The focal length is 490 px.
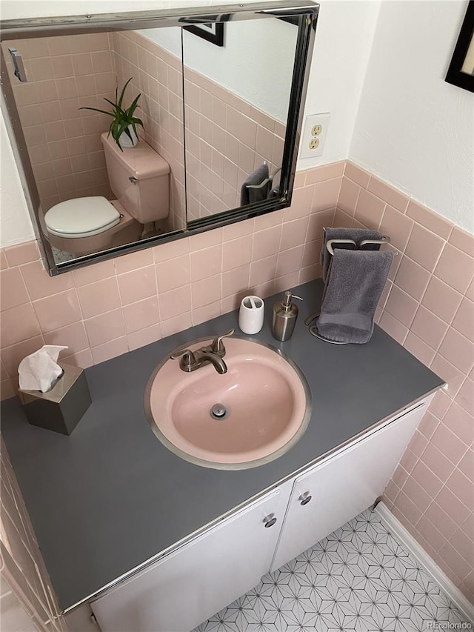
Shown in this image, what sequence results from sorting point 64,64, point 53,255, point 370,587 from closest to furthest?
point 64,64 → point 53,255 → point 370,587

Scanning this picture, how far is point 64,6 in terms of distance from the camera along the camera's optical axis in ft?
2.89

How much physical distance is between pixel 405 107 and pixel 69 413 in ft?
3.76

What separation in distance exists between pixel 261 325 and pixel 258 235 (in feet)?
0.91

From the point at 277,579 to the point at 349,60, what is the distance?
5.65 ft

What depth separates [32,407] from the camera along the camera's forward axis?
119 cm

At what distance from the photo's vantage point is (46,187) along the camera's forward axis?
3.34 ft

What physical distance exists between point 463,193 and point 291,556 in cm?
129

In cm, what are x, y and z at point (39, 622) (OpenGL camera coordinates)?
(-24, -37, -59)

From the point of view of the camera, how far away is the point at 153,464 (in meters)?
1.20

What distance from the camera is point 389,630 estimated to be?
1685 millimetres

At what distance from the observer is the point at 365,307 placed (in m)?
1.44

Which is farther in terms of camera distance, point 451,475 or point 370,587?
point 370,587

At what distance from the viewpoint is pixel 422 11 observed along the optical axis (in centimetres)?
112

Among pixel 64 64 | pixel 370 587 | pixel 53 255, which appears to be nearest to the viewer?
pixel 64 64

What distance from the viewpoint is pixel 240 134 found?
127cm

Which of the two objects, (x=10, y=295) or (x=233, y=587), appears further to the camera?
(x=233, y=587)

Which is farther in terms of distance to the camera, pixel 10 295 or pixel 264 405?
pixel 264 405

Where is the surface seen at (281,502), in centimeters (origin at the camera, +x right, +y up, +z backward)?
(12, -50, -131)

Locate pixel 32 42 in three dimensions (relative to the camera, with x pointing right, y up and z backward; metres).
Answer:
(-0.37, 0.49, -0.88)

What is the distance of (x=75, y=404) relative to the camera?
1233 millimetres

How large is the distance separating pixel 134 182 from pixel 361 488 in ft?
4.02

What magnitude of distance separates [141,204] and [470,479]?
1.23 metres
